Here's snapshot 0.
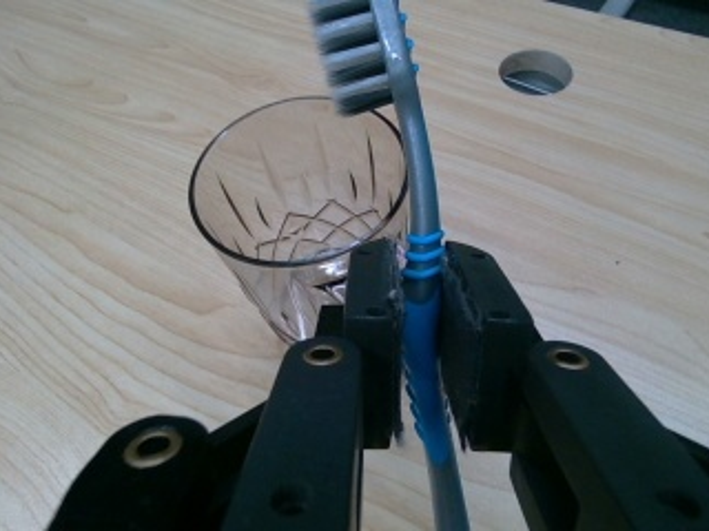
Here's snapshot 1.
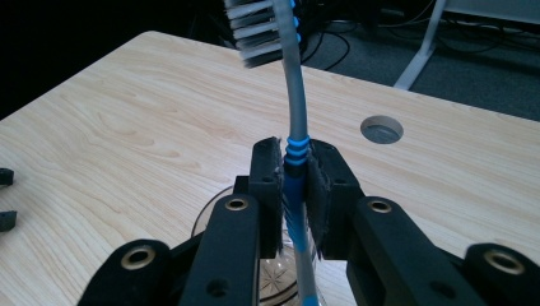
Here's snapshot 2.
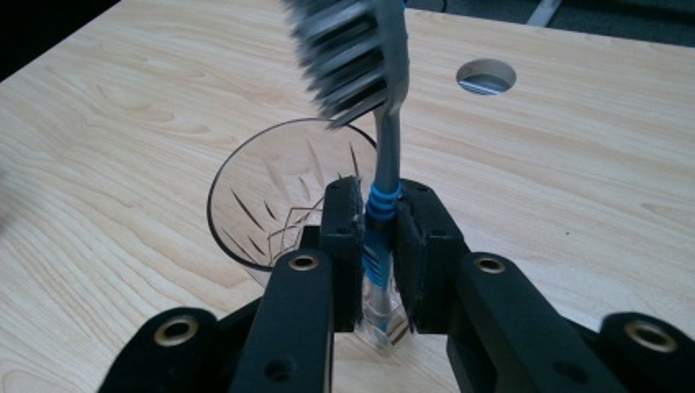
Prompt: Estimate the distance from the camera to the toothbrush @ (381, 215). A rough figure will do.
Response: 0.10 metres.

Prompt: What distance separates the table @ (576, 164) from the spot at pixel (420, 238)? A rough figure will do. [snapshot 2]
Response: 0.22 metres.

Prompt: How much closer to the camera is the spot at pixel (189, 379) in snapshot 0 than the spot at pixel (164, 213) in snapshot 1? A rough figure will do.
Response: 0.06 metres.

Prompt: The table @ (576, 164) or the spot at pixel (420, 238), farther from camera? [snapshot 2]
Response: The table @ (576, 164).

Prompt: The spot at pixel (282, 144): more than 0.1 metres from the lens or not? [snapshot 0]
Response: Yes.

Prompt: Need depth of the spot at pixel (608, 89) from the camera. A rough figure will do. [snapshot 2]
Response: 0.28 metres.

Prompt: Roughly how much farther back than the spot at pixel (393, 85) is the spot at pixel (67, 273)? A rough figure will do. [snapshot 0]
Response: 0.20 metres.

